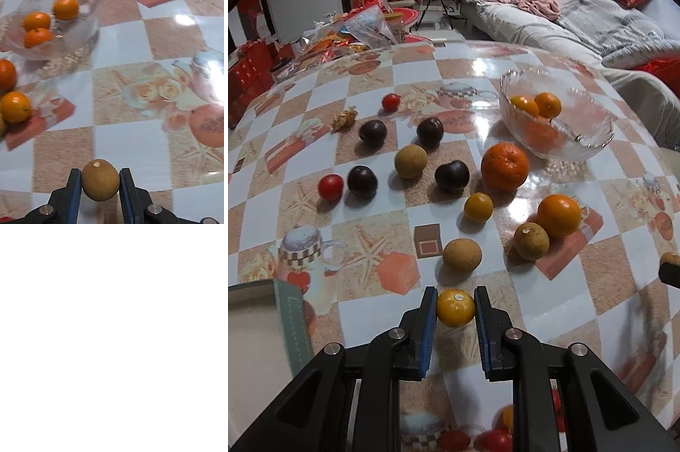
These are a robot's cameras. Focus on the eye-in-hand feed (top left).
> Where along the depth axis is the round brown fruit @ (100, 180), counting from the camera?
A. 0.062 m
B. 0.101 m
B
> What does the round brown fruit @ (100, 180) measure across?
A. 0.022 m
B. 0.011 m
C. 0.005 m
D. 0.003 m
A
